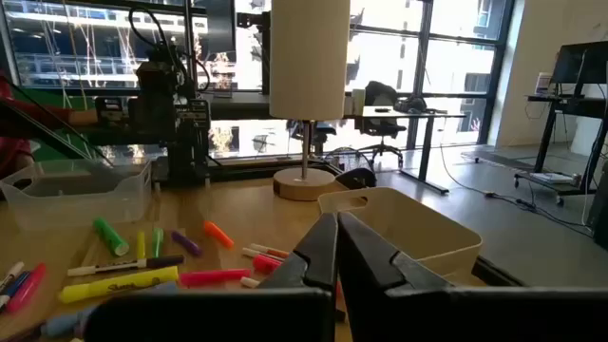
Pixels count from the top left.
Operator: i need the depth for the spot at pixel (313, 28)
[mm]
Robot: I'd say 552 millimeters.
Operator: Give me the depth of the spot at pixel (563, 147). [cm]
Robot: It's about 429.0 centimeters away.
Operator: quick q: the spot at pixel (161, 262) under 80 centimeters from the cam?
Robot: yes
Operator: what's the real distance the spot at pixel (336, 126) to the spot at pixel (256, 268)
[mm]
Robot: roughly 3047 millimeters
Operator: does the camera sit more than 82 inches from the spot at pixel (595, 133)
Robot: yes
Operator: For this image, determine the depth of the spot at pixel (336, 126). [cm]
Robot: Depth: 336.9 centimeters.
